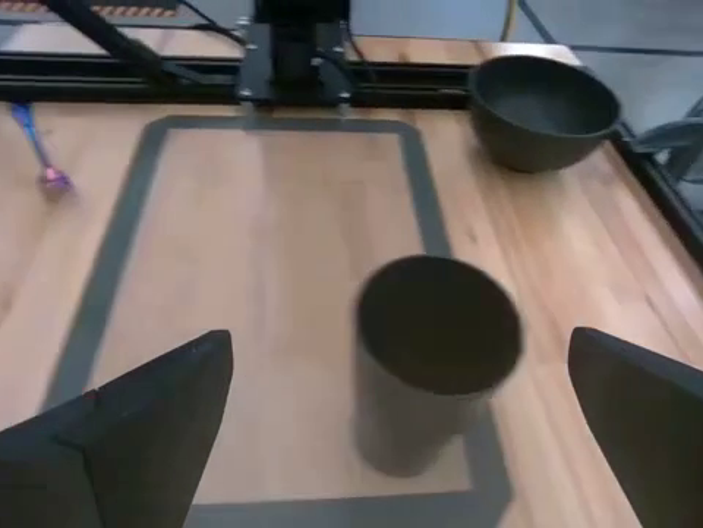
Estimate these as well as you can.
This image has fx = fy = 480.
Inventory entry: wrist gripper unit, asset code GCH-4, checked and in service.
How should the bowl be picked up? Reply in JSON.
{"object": "bowl", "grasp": "pinch the rim with one finger inside and one outside", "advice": "lift slowly and keep it level"}

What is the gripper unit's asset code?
The gripper unit's asset code is GCH-4.

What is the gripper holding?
Nothing

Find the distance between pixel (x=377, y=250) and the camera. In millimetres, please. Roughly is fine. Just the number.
411

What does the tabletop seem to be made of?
The tabletop seems to be made of wood.

